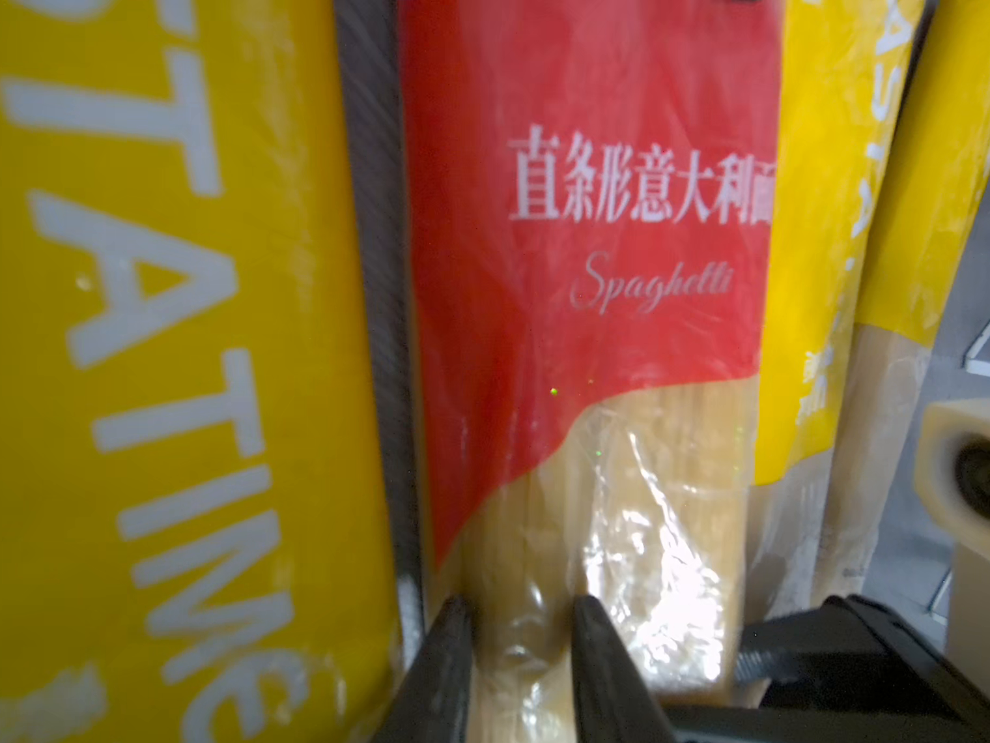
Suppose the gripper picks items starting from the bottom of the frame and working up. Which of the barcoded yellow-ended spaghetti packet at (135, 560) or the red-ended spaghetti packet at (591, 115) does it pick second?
the red-ended spaghetti packet

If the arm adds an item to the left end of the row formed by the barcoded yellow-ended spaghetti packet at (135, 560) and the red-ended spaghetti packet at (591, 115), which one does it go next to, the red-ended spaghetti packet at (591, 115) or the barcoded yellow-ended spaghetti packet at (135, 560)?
the barcoded yellow-ended spaghetti packet

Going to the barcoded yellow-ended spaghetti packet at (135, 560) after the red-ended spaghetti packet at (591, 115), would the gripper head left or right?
left

